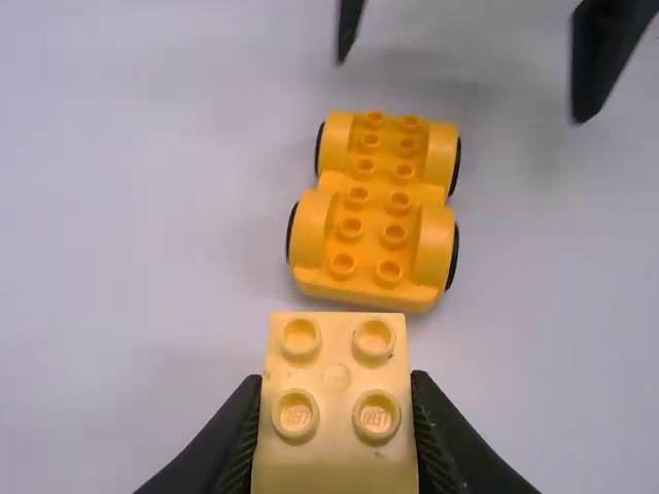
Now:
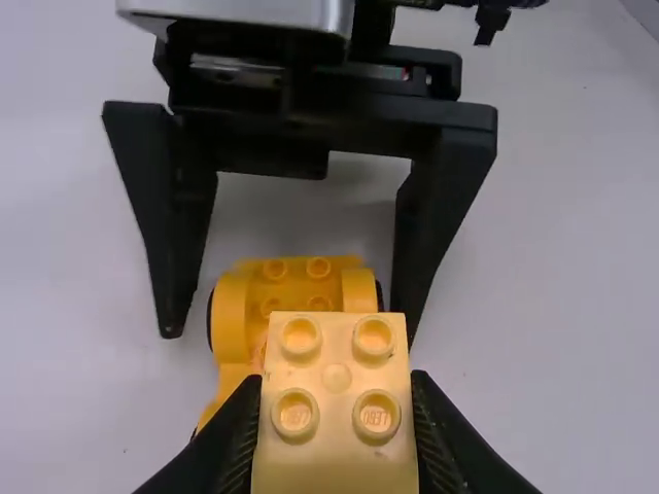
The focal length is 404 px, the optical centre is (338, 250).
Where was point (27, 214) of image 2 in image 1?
[160, 81]
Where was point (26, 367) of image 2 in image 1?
[155, 176]
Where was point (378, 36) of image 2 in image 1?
moved
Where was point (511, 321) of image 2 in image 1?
[557, 199]
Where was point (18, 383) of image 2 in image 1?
[149, 185]
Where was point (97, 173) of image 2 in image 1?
[215, 59]
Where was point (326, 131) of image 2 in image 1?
moved
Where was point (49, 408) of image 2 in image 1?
[171, 203]
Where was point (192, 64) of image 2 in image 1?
moved
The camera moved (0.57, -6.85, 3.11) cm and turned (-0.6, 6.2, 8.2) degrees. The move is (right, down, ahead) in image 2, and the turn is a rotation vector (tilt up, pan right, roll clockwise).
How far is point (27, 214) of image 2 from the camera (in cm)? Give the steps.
In image 1: (160, 81)
Lens distortion: small
Without the rotation = (160, 81) rotated by (0.6, -6.2, -8.2) degrees = (79, 98)
Disparity in y = 98 - 214 = -116 px
Pixels from centre = 98 - 250 = -152 px
Depth = (focal length * move down - pixels from centre * move ahead) / disparity = (404 * (-6.85) - (-152) * 3.11) / (-116) = (-2767.4 - (-472.72)) / (-116) = -2294.68 / (-116) = 19.8 cm
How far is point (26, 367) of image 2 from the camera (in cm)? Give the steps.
In image 1: (155, 176)
Lens distortion: small
Without the rotation = (155, 176) rotated by (0.6, -6.2, -8.2) degrees = (89, 199)
Disparity in y = 199 - 367 = -168 px
Pixels from centre = 199 - 250 = -51 px
Depth = (focal length * move down - pixels from centre * move ahead) / disparity = (404 * (-6.85) - (-51) * 3.11) / (-168) = (-2767.4 - (-158.61)) / (-168) = -2608.79 / (-168) = 15.5 cm
